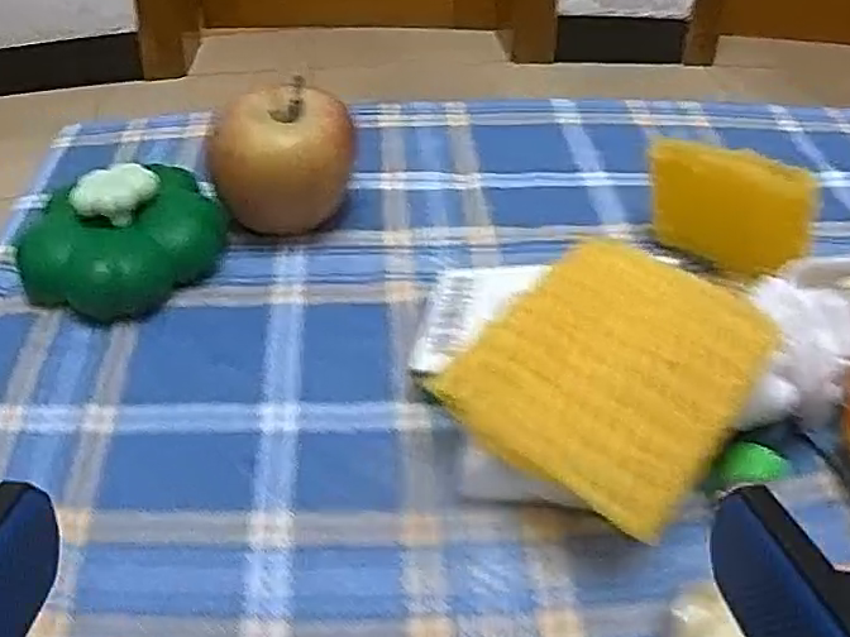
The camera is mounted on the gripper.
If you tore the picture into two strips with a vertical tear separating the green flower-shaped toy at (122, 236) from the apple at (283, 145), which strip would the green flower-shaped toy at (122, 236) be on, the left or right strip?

left

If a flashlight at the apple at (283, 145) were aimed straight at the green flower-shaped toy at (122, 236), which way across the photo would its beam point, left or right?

left

